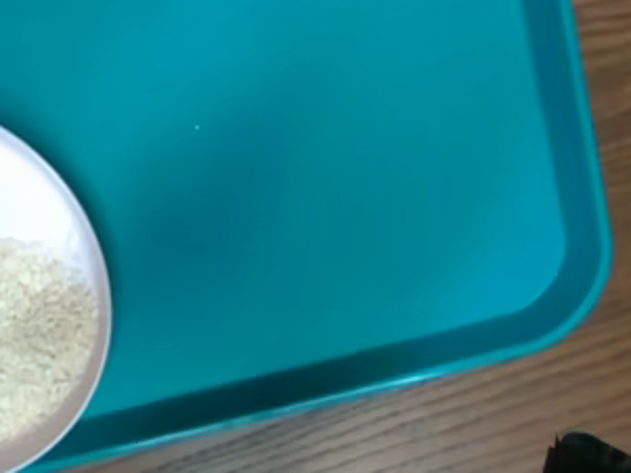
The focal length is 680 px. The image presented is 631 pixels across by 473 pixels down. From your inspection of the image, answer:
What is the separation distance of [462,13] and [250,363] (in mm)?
188

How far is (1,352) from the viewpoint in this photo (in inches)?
12.10

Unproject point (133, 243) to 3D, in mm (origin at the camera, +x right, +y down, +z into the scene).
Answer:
(-86, 3, 312)

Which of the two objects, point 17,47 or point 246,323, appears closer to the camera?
point 17,47

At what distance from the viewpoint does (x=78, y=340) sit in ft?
1.028

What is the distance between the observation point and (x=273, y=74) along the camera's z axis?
0.998ft

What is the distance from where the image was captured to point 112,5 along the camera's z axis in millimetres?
289

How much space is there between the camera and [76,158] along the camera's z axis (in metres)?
0.301

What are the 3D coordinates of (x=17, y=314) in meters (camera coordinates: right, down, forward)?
(-0.140, 0.037, 0.307)

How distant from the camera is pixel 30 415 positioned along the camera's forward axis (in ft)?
1.030

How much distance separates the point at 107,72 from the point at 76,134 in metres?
0.032

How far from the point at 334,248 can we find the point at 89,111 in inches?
5.09

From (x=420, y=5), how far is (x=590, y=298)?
153 millimetres

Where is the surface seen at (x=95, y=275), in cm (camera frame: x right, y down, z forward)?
(-10.3, 1.8, 30.9)

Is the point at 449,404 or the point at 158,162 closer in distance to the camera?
the point at 158,162

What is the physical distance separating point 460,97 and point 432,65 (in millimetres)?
19

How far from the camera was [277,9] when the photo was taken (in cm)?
29.9

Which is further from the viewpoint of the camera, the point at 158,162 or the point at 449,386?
the point at 449,386

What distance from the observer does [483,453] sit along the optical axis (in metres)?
0.355

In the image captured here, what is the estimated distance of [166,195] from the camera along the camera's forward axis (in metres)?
0.310

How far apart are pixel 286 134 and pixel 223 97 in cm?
3.3
